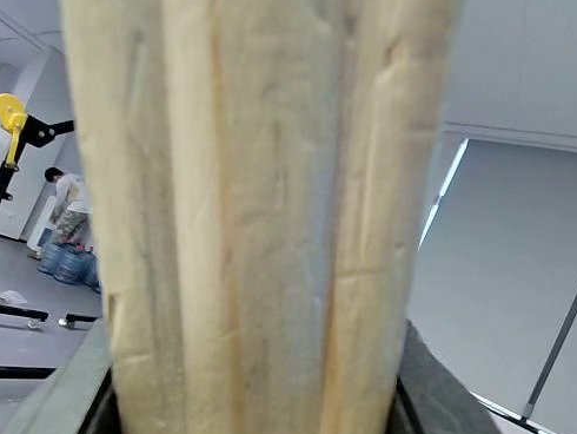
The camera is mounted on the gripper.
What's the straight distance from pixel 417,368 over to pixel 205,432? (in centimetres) Looks like 3.9 centimetres.
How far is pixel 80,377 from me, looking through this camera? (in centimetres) The camera is 5.6 centimetres from pixel 80,377.
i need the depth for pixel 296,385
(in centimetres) About 5.9 centimetres.
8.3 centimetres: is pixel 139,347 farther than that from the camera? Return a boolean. False
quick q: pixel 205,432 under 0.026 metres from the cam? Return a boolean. False
